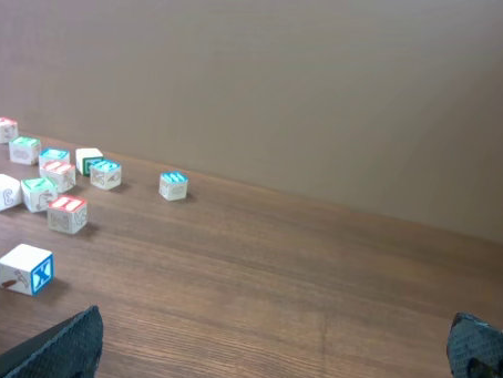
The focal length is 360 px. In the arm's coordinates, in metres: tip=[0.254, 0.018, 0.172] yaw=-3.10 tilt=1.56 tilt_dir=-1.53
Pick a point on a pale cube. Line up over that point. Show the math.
Pale cube: pixel (27, 265)
Spot straight below the gripper: below the picture
Offset right in the picture ≈ -0.183 m
Offset up in the picture ≈ 0.179 m
Picture right, in the arm's axes = (cos(yaw), sin(yaw)) = (cos(-3.10), sin(-3.10)) = (-0.999, -0.042)
Picture up, in the arm's axes = (-sin(yaw), cos(yaw)) = (0.042, -0.999)
Move = offset right × picture right + offset up × picture up = -0.183 × (-0.999, -0.042) + 0.179 × (0.042, -0.999) = (0.190, -0.171) m
Target = tip + move = (0.254, 0.018) + (0.190, -0.171) = (0.444, -0.153) m
Length of the move = √(0.190² + (-0.171)²) = 0.256 m
Lined up before moving (within 0.02 m)? 0.256 ≥ 0.02, so no
